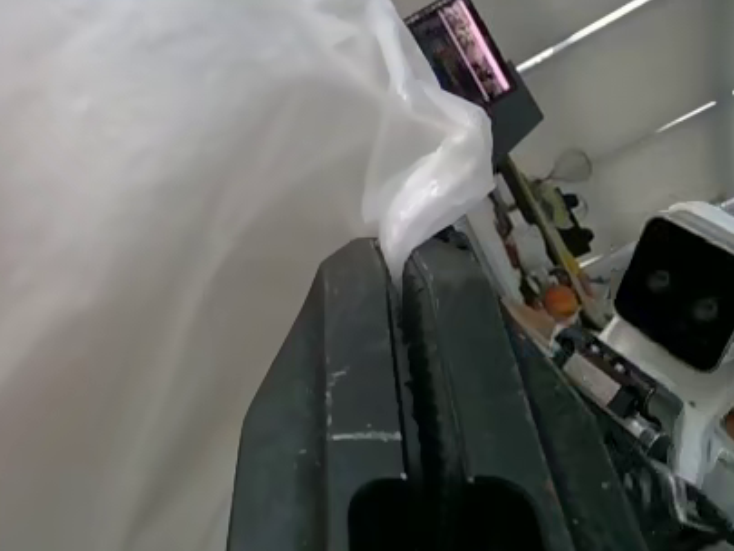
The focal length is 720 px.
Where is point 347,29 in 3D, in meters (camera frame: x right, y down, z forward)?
(-0.003, -0.041, 0.116)

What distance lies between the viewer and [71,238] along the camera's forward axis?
99mm

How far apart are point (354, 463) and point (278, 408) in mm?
10

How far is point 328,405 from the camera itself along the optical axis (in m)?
0.067

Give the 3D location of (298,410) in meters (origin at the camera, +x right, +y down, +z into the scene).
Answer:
(-0.007, 0.013, 0.068)

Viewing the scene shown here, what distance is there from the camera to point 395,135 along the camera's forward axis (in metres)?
0.106

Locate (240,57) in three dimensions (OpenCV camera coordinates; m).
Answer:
(-0.021, -0.036, 0.114)

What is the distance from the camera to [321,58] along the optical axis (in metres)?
0.115

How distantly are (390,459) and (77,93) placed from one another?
0.256ft

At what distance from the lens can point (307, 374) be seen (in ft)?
0.233

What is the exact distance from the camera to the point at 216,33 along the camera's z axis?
0.115 metres

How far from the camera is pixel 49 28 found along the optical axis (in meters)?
0.110

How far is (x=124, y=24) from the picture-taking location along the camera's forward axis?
11.3cm

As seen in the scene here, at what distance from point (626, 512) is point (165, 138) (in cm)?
7.9

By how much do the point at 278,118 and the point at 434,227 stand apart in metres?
0.035

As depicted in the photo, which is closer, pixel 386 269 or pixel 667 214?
pixel 386 269

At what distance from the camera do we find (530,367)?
7.2cm

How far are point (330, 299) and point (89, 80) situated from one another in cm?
6.0

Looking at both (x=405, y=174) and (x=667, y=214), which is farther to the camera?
(x=667, y=214)
